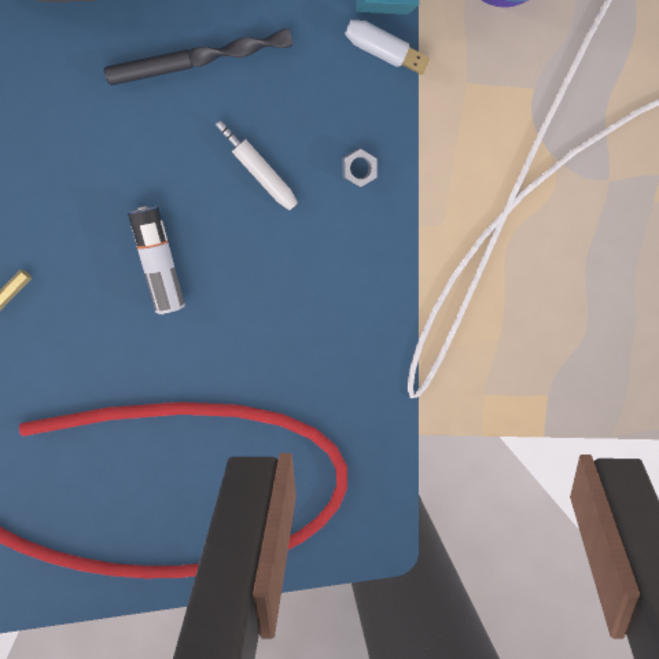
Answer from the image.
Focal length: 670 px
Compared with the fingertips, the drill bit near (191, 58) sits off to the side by 10.0 centimeters to the left.
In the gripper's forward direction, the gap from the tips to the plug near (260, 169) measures 21.8 centimeters.
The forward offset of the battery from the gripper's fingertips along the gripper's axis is 19.1 centimeters.
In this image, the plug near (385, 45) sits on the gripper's left.
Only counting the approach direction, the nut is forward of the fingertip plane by 22.9 centimeters.
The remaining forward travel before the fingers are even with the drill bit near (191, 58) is 23.1 centimeters.
